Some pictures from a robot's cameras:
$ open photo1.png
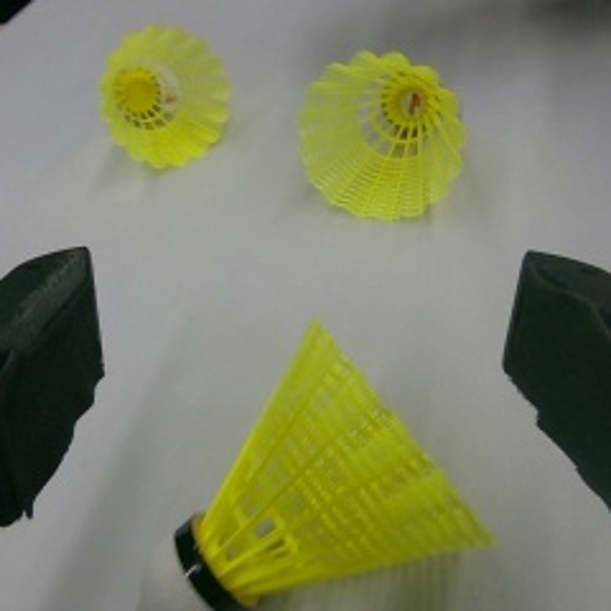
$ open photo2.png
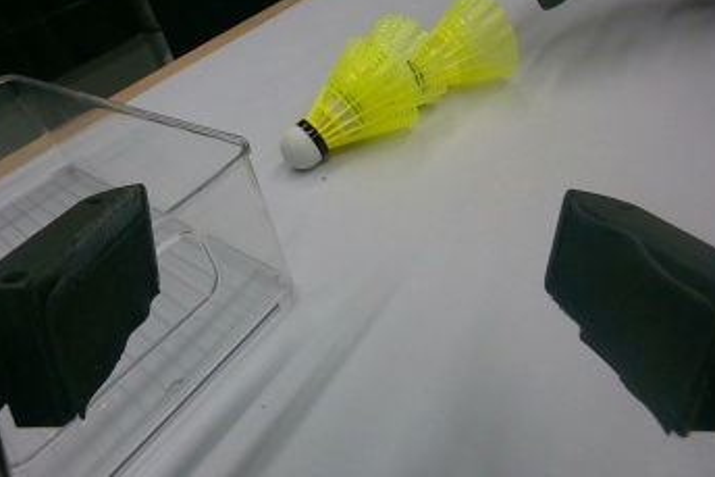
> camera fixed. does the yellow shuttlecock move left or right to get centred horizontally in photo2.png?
left
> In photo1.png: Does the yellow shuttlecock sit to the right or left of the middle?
left
